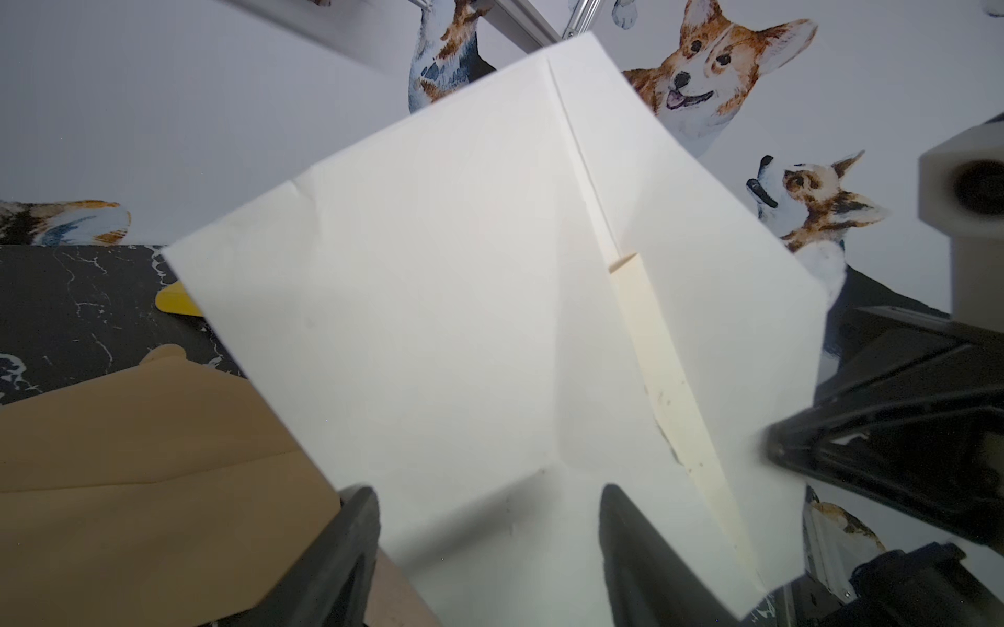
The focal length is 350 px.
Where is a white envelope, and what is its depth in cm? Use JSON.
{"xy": [406, 297], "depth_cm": 9.7}
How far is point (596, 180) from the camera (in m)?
0.11
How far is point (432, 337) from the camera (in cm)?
9.9
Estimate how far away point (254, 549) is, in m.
0.22
